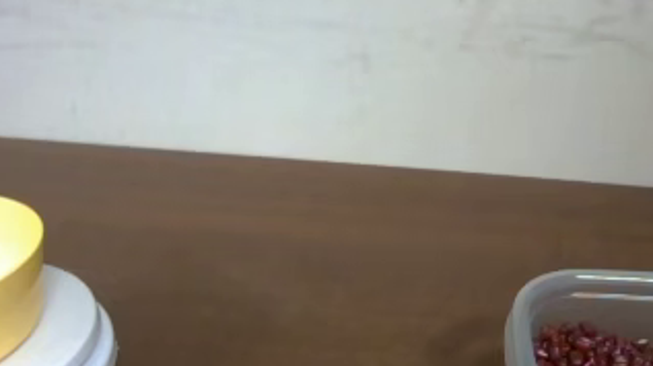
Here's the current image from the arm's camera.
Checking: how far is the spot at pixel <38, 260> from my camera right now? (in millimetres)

Around 334 mm

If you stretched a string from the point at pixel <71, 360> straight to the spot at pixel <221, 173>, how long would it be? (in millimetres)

Around 307 mm

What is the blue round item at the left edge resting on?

The round item at the left edge is yellow, not blue, and it rests on a white rounded object.

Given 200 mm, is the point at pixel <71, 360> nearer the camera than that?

Nope

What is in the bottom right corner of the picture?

It is a translucent plastic container holding small dark red beans or bean-like pieces.

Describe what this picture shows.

A brown wood-like surface against a pale background has a yellow round item on a white object at the left and a clear container of small dark red pieces at the lower right.

